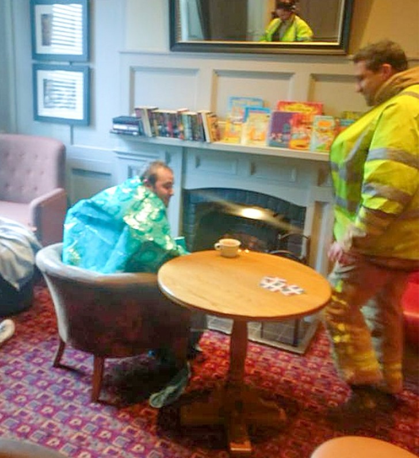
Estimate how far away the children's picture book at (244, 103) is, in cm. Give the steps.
Edges: (227, 106), (263, 106)
Actual span ≈ 23.3 cm
Span in pixels = 263 - 227 = 36 px
Focal length ≈ 490 px
Distance from the camera = focal length · actual span / span in pixels = 490 · 23.3 / 36 = 317.1 cm
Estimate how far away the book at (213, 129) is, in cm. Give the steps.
Edges: (211, 112), (215, 141)
Actual span ≈ 18.8 cm
Span in pixels = √((215 - 211)² + (141 - 112)²) = 29 px
Distance from the camera = focal length · actual span / span in pixels = 490 · 18.8 / 29 = 317.7 cm
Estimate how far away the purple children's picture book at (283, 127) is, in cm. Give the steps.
Edges: (283, 111), (277, 147)
Actual span ≈ 22.1 cm
Span in pixels = √((283 - 277)² + (147 - 111)²) = 36 px
Distance from the camera = focal length · actual span / span in pixels = 490 · 22.1 / 36 = 300.8 cm
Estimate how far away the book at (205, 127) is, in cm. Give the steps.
Edges: (202, 110), (210, 142)
Actual span ≈ 21.1 cm
Span in pixels = √((210 - 202)² + (142 - 110)²) = 33 px
Distance from the camera = focal length · actual span / span in pixels = 490 · 21.1 / 33 = 313.3 cm
